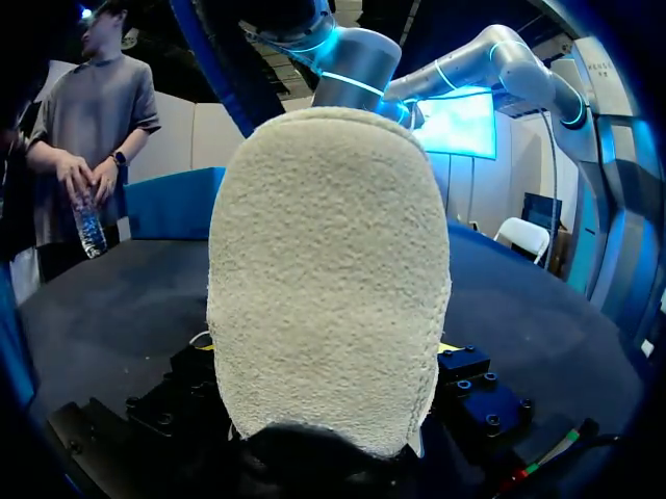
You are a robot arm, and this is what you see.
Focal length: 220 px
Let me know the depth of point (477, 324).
0.161 meters.
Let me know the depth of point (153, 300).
0.175 meters.
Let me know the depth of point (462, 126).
1.347 meters.
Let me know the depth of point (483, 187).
1.847 meters.
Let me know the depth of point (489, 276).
0.260 meters.
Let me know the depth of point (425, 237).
0.044 meters.
